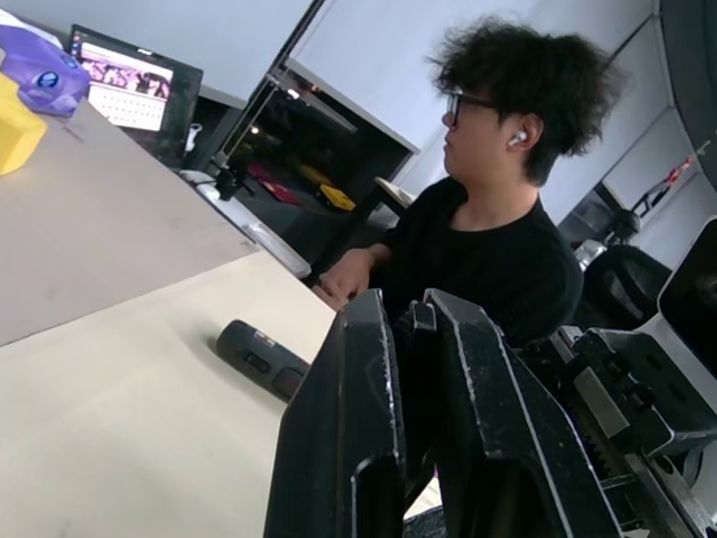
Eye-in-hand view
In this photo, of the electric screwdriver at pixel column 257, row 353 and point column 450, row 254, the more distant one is point column 450, row 254.
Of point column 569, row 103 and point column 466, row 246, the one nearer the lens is point column 569, row 103.
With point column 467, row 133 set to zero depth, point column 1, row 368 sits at -22.6 inches.
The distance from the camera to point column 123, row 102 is 32.8 inches.
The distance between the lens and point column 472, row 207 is 36.4 inches.
